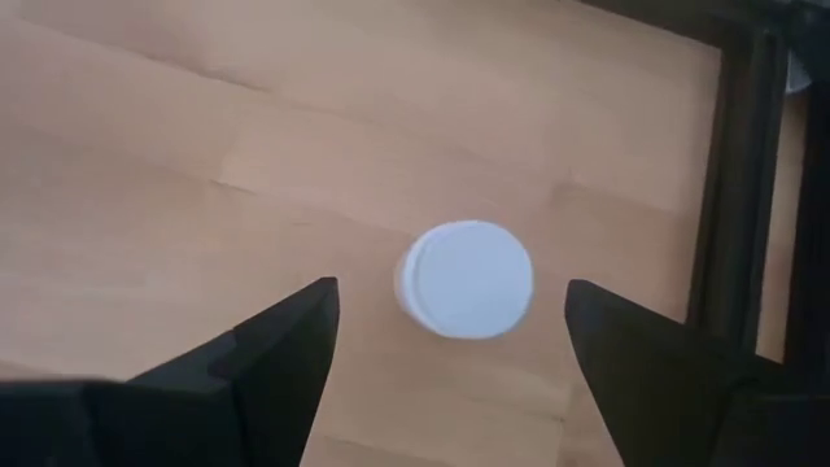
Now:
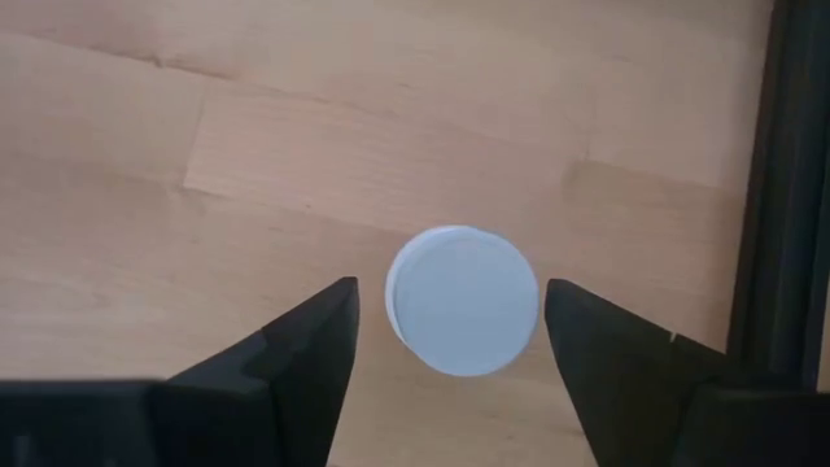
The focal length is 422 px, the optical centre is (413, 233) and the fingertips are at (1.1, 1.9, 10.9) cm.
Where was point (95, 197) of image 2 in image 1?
[139, 187]
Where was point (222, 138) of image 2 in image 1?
[256, 142]
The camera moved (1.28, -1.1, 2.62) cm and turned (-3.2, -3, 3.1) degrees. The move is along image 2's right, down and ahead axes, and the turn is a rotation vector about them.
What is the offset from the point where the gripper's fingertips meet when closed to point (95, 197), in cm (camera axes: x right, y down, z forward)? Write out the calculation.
In image 1: (139, 187)
Lens distortion: small
Without the rotation = (139, 187) rotated by (3.2, 3, -3.1) degrees = (165, 179)
Shift in x = 165 - 95 = 70 px
Pixels from centre = 165 - 413 = -248 px
Depth = (focal length * move right - pixels from centre * move ahead) / shift = (422 * 1.28 - (-248) * 2.62) / 70 = (540.16 - (-649.76)) / 70 = 1189.92 / 70 = 17.0 cm
Right of the camera ~ -13.0 cm
Down from the camera ~ -1.4 cm
From the fingertips = (right, down, depth) - fingertips = (-13.0, -1.4, 17.0) - (1.1, 1.9, 10.9) = (-14.1, -3.3, 6.1) cm
Between the fingers? no
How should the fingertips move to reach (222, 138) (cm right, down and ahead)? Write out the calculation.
In image 1: (256, 142)
Lens distortion: small
Without the rotation = (256, 142) rotated by (3.2, 3, -3.1) degrees = (274, 127)
Shift in x = 274 - 222 = 52 px
Pixels from centre = 274 - 413 = -139 px
Depth = (focal length * move right - pixels from centre * move ahead) / shift = (422 * 1.28 - (-139) * 2.62) / 52 = (540.16 - (-364.18)) / 52 = 904.34 / 52 = 17.4 cm
Right of the camera = (x - centre x) * depth / focal length = (222 - 413) * 17.4 / 422 = -7.9 cm
Down from the camera = (y - centre y) * depth / focal length = (138 - 233) * 17.4 / 422 = -3.9 cm
From the fingertips = (right, down, depth) - fingertips = (-7.9, -3.9, 17.4) - (1.1, 1.9, 10.9) = (-9.0, -5.8, 6.5) cm
Between the fingers? no
